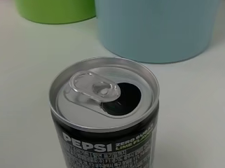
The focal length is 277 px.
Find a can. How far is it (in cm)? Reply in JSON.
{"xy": [106, 143], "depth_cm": 11.8}
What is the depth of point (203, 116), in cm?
25.6
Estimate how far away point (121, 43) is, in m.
0.315
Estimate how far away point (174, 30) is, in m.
0.291
